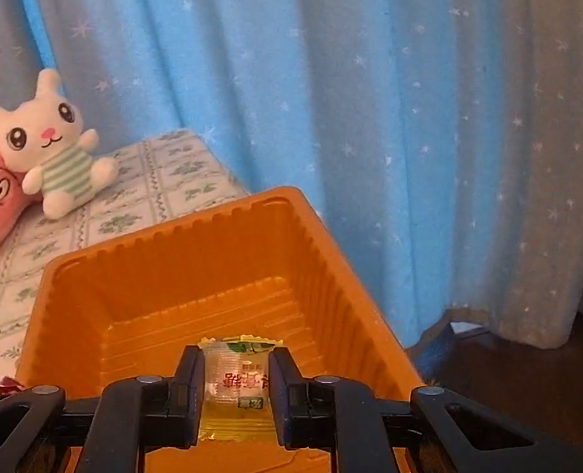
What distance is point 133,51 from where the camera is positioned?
0.705m

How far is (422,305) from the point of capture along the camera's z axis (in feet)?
3.796

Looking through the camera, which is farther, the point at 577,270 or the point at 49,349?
the point at 577,270

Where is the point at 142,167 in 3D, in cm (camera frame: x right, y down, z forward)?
(-21.5, -10.1, 66.6)

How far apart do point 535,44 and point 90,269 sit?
2.901 feet

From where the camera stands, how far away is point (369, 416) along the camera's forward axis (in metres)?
0.083

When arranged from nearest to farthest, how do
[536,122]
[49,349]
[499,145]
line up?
[49,349] < [536,122] < [499,145]

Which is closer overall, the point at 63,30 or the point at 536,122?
the point at 63,30

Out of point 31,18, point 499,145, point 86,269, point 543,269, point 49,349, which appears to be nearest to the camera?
point 49,349

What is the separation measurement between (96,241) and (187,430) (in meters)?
0.463

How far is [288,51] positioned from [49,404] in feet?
2.642

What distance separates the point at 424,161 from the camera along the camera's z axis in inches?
37.17

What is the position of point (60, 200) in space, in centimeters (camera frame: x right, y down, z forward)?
(-29.0, -4.7, 55.0)

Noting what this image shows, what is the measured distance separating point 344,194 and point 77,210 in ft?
1.726

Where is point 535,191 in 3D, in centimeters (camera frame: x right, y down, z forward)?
(54.4, -10.0, 96.0)

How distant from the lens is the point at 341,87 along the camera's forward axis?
2.663 ft

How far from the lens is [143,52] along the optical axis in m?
0.716

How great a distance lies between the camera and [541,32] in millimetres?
779

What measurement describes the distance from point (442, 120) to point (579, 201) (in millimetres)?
365

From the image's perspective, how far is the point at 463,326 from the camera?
1.287 meters

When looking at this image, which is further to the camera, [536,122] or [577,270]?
[577,270]

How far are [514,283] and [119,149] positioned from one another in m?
0.963

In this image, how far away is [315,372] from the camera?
304 millimetres
